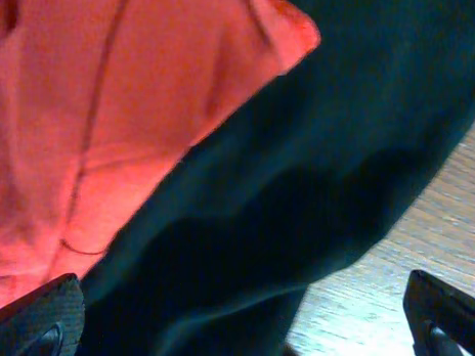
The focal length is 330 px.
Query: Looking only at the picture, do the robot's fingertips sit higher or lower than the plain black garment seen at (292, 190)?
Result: lower
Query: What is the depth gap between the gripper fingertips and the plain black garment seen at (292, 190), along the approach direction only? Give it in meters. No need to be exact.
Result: 0.05
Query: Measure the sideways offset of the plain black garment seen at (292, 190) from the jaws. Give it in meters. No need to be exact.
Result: right 0.02
